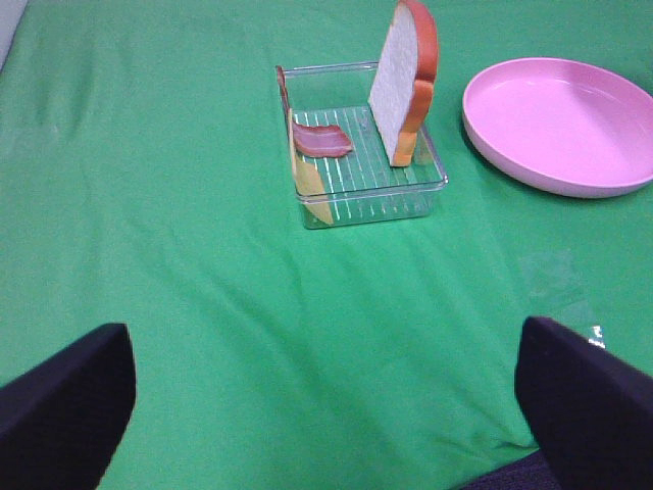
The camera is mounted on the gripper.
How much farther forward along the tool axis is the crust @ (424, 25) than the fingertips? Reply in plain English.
Only counting the approach direction, the crust @ (424, 25) is forward of the fingertip plane by 36.3 centimeters.
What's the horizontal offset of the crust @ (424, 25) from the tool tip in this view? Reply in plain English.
I need to move sideways to line up with the crust @ (424, 25), and the move is 9.1 centimeters to the right.
